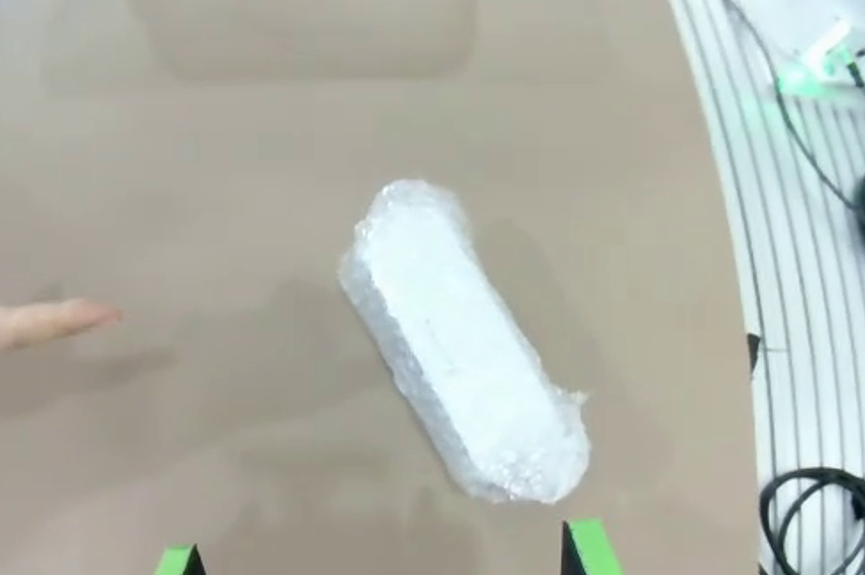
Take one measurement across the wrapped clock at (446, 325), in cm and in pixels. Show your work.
True size ≈ 16.9 cm
Edge pixels: (370, 209), (559, 499)
Apparent size = √((559 - 370)² + (499 - 209)²) = 346 px
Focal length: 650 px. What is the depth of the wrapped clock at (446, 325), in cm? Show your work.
Depth = focal length × true size / apparent size = 650 × 16.9 / 346 = 31.7 cm
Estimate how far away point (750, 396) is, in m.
0.38
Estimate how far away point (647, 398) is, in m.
0.38
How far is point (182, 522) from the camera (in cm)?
36.0
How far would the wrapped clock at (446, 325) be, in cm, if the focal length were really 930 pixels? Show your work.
Depth = focal length × true size / apparent size = 930 × 16.9 / 346 = 45.4 cm
